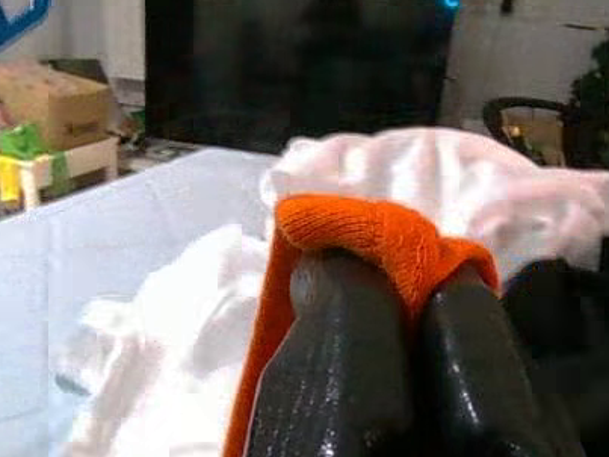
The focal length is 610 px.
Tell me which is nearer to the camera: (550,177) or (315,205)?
(315,205)

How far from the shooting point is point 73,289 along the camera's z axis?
0.471 meters

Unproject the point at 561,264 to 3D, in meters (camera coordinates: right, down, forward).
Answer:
(0.130, 0.018, 0.303)

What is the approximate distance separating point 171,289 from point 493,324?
336 millimetres

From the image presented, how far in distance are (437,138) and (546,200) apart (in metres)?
0.089

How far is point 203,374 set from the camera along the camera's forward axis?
31.9cm

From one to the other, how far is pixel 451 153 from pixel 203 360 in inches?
7.45

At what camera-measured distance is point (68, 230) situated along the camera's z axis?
0.586 m

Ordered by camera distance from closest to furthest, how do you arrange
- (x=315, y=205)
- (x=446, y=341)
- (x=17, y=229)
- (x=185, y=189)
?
(x=446, y=341), (x=315, y=205), (x=17, y=229), (x=185, y=189)

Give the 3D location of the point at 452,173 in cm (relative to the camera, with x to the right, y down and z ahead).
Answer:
(8.5, -3.2, 35.1)

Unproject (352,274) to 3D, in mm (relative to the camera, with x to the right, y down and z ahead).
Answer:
(6, 6, 78)

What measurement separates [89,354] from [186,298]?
0.065m

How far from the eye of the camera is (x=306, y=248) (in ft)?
0.293

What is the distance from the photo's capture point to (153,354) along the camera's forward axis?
1.140ft

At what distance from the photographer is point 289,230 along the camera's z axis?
0.090m

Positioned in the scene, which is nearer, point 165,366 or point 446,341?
point 446,341

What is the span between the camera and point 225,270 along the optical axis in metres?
0.361

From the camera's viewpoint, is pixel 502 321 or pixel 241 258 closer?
pixel 502 321

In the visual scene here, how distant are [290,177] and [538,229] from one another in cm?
14.2

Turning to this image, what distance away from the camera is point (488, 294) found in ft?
0.255

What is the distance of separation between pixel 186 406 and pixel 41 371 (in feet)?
0.384

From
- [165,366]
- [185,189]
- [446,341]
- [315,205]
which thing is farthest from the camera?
[185,189]

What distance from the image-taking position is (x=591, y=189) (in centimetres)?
34.8
